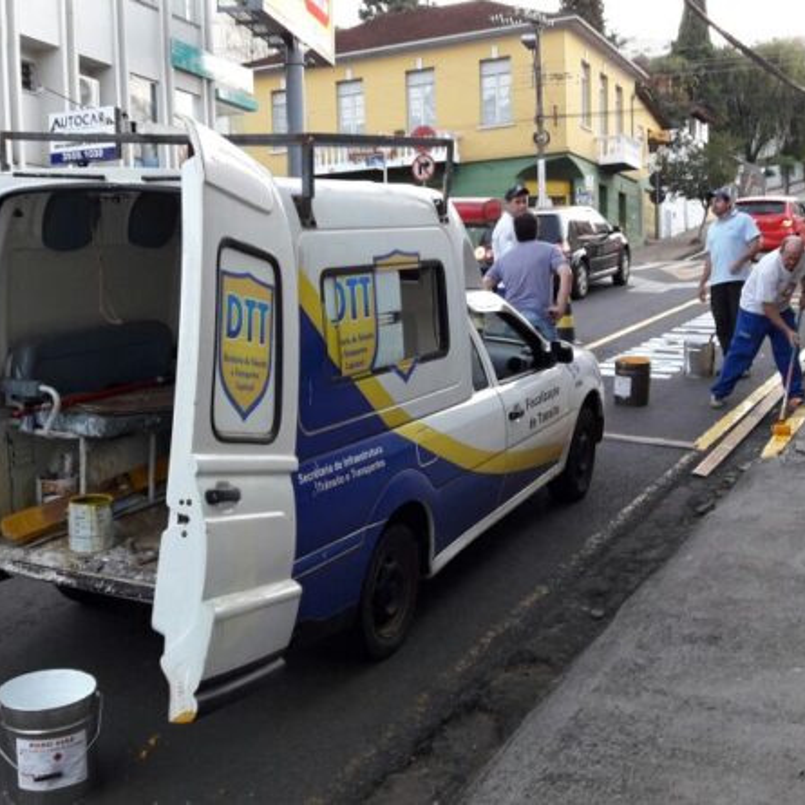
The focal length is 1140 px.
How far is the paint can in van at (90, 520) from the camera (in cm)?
496.9
